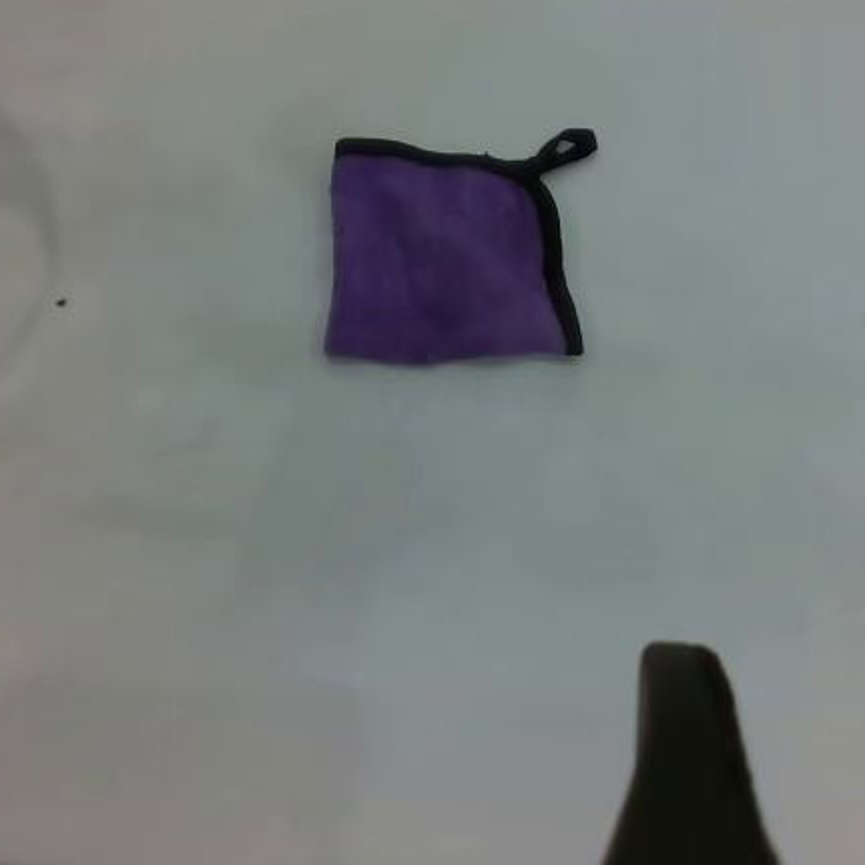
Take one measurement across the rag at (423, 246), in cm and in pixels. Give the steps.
Real size ~ 10.7 cm
Edge pixels: (334, 246), (560, 246)
Size in the image = 560 - 334 = 226 px
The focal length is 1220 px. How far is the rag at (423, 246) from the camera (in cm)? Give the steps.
Distance from the camera = focal length * real size / size in the image = 1220 * 10.7 / 226 = 57.8 cm
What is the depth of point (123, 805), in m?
0.45
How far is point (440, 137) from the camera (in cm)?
61.9
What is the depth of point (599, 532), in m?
0.51
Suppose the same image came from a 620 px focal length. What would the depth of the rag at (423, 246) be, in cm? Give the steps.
Distance from the camera = focal length * real size / size in the image = 620 * 10.7 / 226 = 29.4 cm
